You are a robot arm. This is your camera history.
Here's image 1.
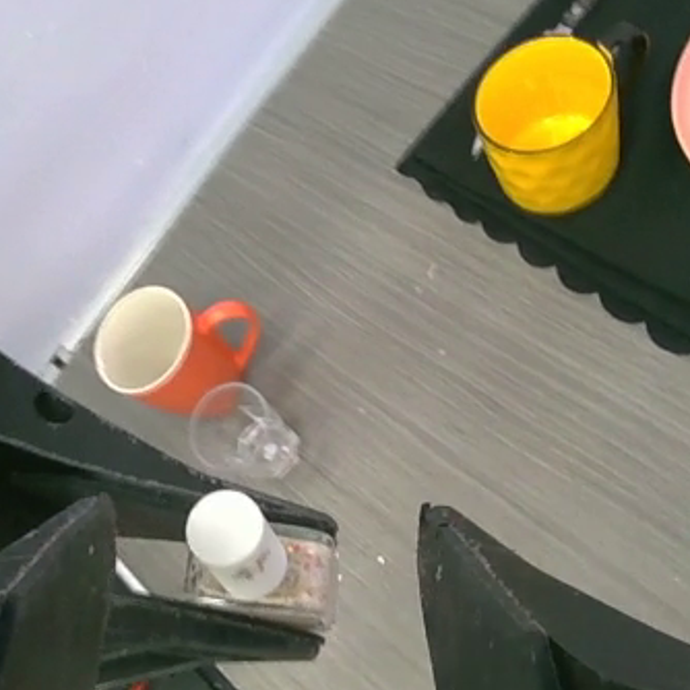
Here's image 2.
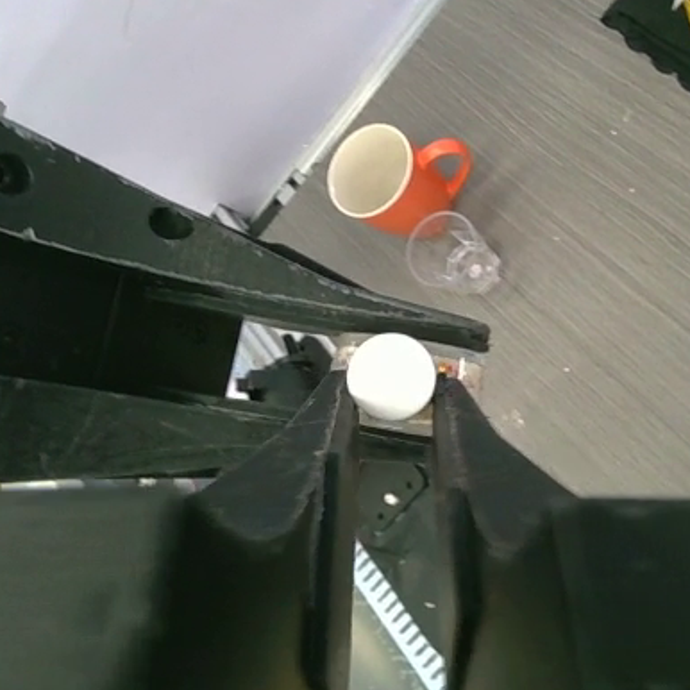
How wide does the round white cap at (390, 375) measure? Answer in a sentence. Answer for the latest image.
The physical width of the round white cap at (390, 375) comes out to 1.6 cm.
